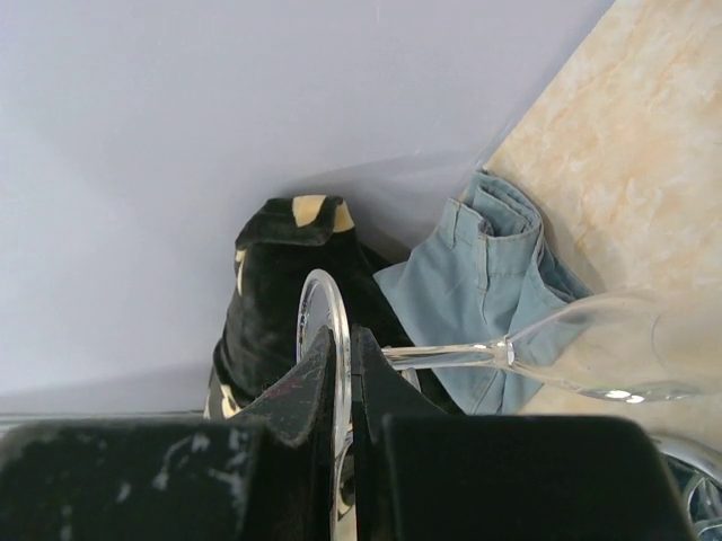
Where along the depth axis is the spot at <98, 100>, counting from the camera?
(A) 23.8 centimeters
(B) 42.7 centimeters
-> B
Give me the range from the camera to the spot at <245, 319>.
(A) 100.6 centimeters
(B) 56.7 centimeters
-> B
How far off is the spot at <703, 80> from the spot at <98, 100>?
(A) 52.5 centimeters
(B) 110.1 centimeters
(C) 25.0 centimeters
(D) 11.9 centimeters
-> A
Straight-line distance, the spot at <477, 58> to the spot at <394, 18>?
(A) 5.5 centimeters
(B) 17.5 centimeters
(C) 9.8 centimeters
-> C
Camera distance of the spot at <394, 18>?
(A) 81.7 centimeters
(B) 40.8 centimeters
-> B
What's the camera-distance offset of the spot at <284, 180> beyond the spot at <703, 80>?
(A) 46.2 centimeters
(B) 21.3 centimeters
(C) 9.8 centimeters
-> B
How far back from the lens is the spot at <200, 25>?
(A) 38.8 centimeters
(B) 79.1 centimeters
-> A
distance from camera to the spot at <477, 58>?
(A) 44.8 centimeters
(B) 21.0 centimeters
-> A
